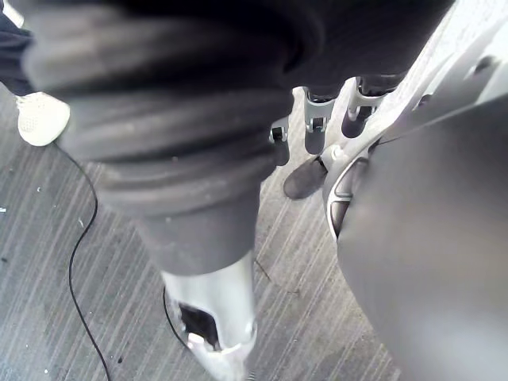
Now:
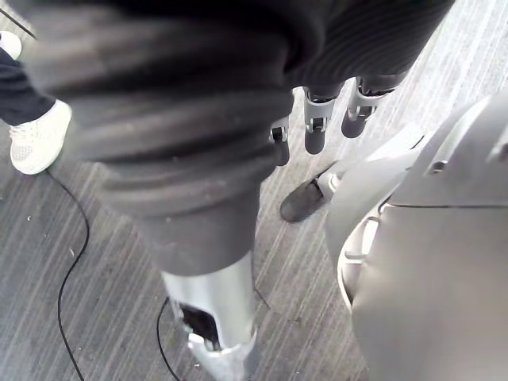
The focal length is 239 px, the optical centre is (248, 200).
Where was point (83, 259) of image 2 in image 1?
[92, 230]
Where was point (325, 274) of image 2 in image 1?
[326, 250]
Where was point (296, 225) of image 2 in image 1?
[299, 201]
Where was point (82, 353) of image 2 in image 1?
[92, 317]
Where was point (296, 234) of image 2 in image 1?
[299, 211]
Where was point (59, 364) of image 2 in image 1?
[71, 327]
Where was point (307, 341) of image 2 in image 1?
[305, 312]
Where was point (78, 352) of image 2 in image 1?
[89, 316]
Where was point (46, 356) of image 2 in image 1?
[59, 320]
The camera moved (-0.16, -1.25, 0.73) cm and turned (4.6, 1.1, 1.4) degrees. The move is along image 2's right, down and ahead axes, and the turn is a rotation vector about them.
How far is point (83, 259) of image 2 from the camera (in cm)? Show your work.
In image 1: (92, 230)
Lens distortion: small
With the camera's turn undone = (92, 230) rotated by (-4.6, -1.1, -1.4) degrees = (84, 254)
Disparity in y = 254 - 259 = -5 px, too small to triangulate
Estimated depth ≈ 63.3 cm
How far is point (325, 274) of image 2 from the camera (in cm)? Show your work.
In image 1: (326, 250)
Lens distortion: small
With the camera's turn undone = (326, 250) rotated by (-4.6, -1.1, -1.4) degrees = (324, 268)
Disparity in y = 268 - 274 = -6 px, too small to triangulate
Estimated depth ≈ 57.1 cm
